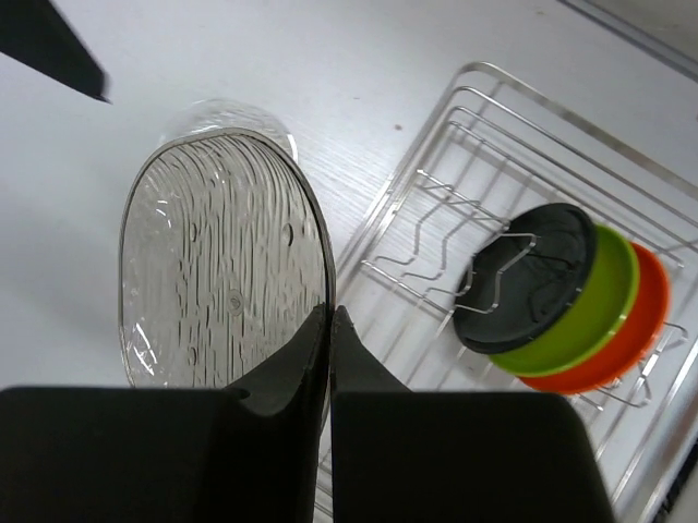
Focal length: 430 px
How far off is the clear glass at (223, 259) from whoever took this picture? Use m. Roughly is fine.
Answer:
0.19 meters
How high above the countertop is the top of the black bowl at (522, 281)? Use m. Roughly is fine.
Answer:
0.14 meters
